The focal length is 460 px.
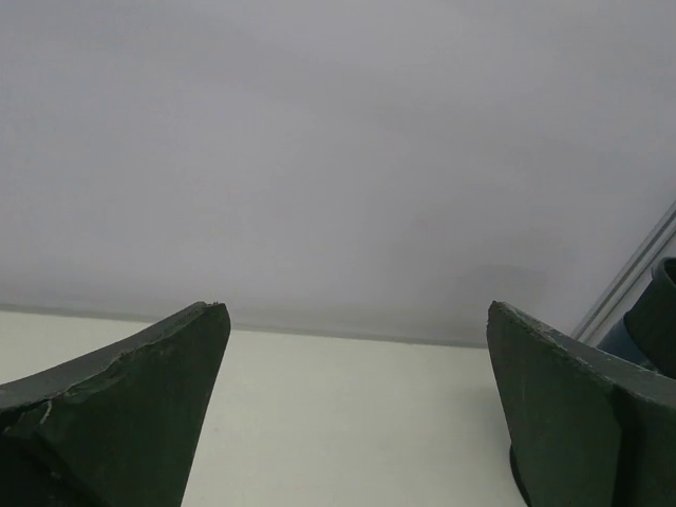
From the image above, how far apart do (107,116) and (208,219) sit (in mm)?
169

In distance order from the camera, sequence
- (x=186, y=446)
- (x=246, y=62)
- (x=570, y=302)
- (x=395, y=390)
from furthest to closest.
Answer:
(x=570, y=302) > (x=395, y=390) > (x=246, y=62) > (x=186, y=446)

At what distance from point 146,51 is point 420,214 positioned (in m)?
0.419

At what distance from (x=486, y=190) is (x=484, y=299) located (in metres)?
0.226

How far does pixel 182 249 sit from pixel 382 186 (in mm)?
293

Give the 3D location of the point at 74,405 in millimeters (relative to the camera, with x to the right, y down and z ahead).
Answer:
(-42, 24, 75)

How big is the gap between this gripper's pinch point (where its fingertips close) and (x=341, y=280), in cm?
58.2

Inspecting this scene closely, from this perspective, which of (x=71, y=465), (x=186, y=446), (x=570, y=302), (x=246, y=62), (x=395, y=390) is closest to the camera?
(x=71, y=465)

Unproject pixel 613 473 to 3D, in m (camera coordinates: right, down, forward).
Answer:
(0.047, 0.037, 0.074)

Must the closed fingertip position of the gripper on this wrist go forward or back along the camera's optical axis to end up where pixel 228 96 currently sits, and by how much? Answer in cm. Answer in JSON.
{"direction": "forward", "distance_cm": 40.0}

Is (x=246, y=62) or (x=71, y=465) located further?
(x=246, y=62)

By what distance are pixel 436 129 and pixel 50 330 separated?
0.578 meters

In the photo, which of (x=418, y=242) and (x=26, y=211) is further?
(x=418, y=242)

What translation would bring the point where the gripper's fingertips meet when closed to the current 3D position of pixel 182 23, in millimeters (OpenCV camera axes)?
(-172, -267, 350)

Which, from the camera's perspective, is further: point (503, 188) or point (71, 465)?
point (503, 188)

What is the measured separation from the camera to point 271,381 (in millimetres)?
643

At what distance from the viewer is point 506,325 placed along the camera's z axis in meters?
0.130

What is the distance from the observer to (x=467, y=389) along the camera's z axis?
76.2cm

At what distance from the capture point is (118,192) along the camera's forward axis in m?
0.580

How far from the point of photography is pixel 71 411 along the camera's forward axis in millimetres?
74

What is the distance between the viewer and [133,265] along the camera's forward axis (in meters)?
0.636

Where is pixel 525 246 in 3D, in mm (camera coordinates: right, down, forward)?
(328, -12, 786)

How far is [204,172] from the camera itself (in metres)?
0.591

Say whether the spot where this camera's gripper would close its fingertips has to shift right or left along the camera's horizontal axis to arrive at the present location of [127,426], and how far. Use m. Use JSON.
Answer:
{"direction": "left", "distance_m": 0.047}

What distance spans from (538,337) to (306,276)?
609 mm

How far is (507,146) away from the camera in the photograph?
0.671 m

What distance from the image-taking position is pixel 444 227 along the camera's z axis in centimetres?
72.4
